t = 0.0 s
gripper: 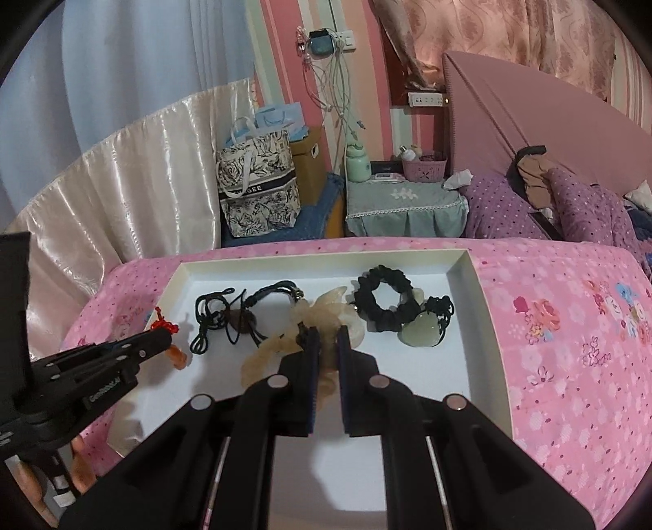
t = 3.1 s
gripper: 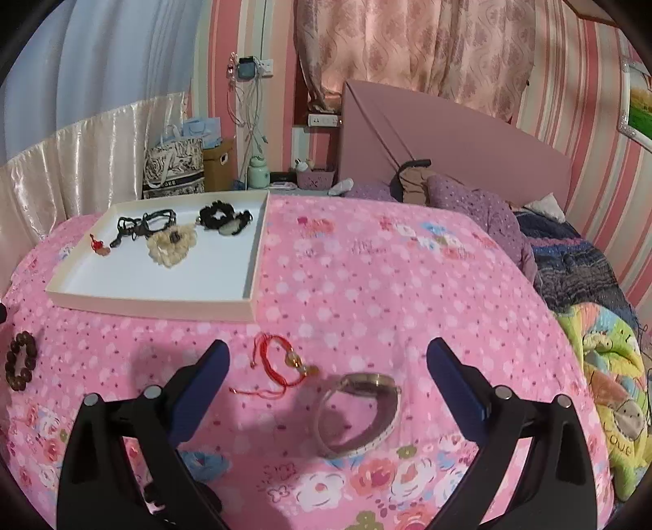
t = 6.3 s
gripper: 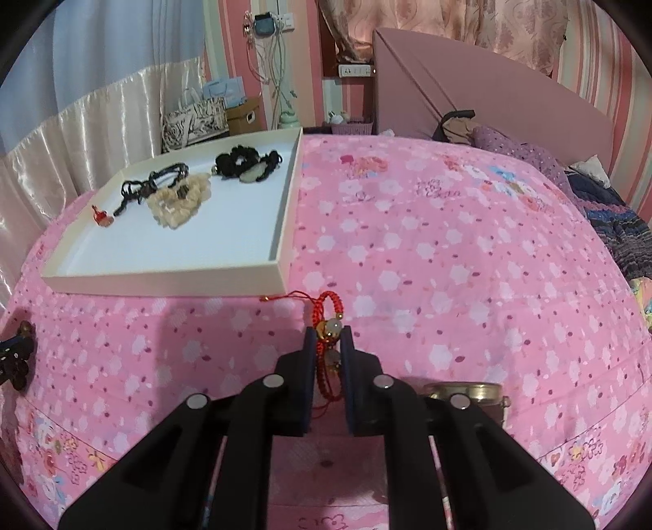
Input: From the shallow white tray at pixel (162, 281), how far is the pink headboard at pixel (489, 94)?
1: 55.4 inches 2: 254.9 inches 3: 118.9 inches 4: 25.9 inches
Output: 1
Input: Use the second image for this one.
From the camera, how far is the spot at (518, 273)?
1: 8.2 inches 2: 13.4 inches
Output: 2
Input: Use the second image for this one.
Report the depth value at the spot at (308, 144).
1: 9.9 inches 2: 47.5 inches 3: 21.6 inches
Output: 2
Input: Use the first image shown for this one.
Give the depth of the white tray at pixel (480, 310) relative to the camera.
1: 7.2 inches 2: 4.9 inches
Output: 1
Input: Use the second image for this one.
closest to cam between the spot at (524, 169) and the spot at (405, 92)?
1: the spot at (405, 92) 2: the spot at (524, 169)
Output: 1
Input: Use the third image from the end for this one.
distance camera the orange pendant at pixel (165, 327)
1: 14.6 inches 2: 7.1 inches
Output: 2
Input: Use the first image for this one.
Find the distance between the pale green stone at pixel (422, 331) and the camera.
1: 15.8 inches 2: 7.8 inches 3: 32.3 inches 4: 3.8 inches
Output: 2
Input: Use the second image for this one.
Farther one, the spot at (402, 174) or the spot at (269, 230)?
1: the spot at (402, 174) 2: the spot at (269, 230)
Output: 1
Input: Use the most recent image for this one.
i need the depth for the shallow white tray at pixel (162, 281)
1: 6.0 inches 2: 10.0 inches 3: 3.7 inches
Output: 1
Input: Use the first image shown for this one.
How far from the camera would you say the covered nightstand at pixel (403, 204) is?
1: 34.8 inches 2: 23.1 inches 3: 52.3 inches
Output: 1
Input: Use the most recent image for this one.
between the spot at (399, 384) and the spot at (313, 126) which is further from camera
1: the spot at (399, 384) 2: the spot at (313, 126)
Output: 2
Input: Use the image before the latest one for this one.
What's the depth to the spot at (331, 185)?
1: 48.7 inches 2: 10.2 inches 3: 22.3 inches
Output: 1
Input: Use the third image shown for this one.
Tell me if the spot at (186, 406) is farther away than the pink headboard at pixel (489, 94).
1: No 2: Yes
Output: 1
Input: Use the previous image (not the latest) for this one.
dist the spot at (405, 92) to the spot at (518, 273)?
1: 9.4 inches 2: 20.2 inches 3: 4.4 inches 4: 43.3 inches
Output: 4
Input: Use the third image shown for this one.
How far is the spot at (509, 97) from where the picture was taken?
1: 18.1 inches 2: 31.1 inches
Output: 2
